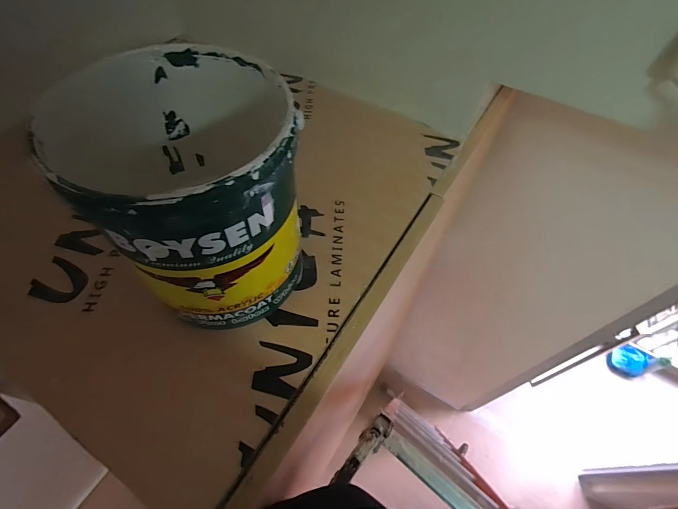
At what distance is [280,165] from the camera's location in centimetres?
23.8

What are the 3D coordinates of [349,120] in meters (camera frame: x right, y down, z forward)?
(0.016, -0.218, 0.568)

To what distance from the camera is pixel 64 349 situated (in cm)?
32.7

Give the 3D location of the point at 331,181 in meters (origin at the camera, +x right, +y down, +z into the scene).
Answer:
(-0.011, -0.103, 0.494)

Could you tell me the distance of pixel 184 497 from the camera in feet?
1.224

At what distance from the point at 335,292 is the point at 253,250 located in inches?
5.63

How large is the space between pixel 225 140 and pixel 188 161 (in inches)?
1.94

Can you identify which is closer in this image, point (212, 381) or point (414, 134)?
point (212, 381)

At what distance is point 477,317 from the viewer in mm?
1872

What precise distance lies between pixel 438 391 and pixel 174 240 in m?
2.428

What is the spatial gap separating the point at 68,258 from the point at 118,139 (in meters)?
0.191

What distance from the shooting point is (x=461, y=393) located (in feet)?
7.133

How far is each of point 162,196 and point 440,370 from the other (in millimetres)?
2300

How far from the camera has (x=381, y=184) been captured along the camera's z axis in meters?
0.492

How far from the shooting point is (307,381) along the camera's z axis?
34.5cm

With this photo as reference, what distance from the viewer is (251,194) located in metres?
0.225

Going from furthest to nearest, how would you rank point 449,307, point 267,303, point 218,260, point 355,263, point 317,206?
point 449,307 → point 317,206 → point 355,263 → point 267,303 → point 218,260

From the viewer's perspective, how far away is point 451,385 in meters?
2.190

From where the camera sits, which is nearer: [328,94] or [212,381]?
[212,381]

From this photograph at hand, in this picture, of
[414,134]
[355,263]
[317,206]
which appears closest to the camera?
[355,263]

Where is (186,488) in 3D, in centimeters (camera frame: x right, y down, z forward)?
(-16.4, 25.2, 37.8)

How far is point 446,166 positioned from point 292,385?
371mm

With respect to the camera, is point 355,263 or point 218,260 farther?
point 355,263
